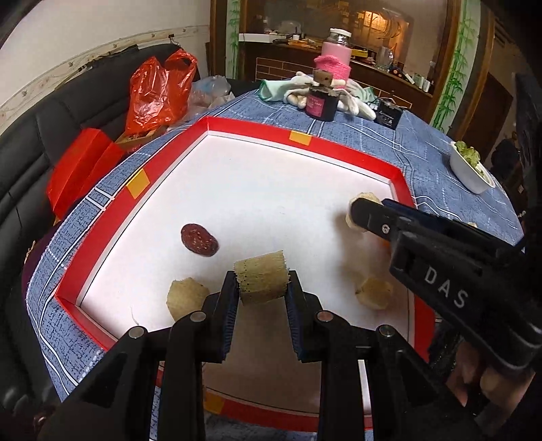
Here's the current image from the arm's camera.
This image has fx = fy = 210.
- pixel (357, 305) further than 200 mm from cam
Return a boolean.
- False
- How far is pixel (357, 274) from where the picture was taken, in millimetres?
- 149 mm
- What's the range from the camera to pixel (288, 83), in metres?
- 0.316 m
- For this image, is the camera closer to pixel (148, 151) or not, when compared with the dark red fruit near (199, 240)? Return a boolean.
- False
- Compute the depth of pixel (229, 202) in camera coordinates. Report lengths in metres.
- 0.185 m
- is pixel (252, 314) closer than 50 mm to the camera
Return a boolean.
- False
